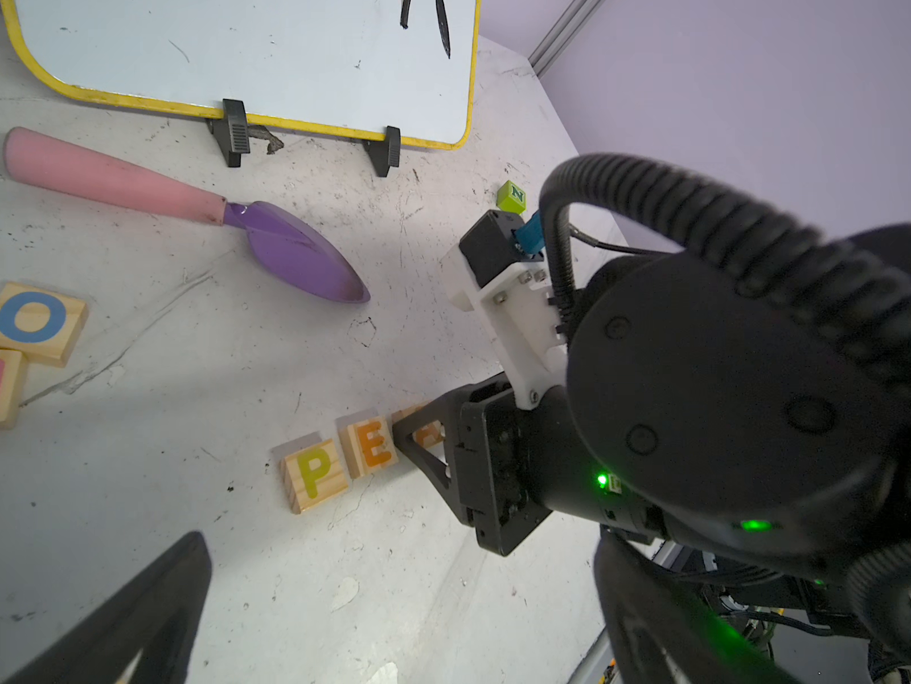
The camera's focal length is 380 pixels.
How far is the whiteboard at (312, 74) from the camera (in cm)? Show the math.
Real span ≈ 34.0 cm
Edge pixels: (35, 74), (473, 74)
Span in the image = 473 − 35 = 438 px
Distance from the camera = focal length × real span / span in the image = 380 × 34.0 / 438 = 29.5 cm
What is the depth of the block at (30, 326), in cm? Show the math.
Real span ≈ 2.9 cm
Edge pixels: (23, 352), (42, 289)
Span in the image = √((42 − 23)² + (352 − 289)²) = 66 px
Distance from the camera = focal length × real span / span in the image = 380 × 2.9 / 66 = 16.7 cm
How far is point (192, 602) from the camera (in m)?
0.087
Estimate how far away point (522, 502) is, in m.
0.185
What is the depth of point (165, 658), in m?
0.080
